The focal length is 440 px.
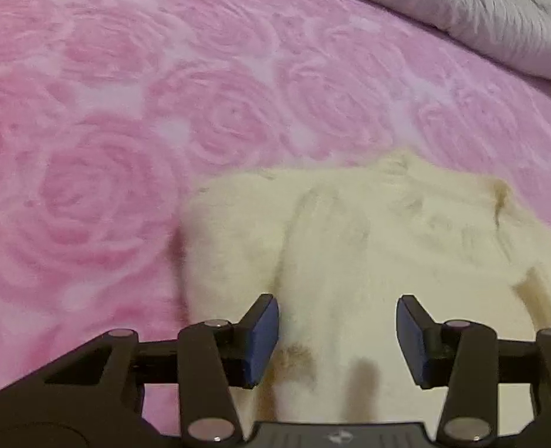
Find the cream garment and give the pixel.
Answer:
(406, 247)

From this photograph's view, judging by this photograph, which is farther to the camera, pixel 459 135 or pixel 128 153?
pixel 459 135

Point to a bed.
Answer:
(54, 88)

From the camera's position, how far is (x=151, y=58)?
0.31 metres

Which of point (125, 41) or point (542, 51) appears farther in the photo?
point (542, 51)

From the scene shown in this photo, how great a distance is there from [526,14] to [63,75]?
0.76 metres

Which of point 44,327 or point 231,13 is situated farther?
point 231,13

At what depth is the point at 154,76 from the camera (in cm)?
30.3

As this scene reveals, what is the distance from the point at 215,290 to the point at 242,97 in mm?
195

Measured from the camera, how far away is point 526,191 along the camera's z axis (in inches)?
16.89

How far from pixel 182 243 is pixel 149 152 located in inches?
2.70

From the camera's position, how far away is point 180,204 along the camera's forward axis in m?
0.24

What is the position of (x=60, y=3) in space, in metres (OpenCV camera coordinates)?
(-0.196, -0.185, 0.314)

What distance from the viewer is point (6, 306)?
163 millimetres

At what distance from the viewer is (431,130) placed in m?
0.42

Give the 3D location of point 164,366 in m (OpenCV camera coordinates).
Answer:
(-0.026, 0.032, 0.093)

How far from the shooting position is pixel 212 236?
19.6cm

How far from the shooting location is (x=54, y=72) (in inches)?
10.41

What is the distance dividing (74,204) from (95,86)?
10.4cm
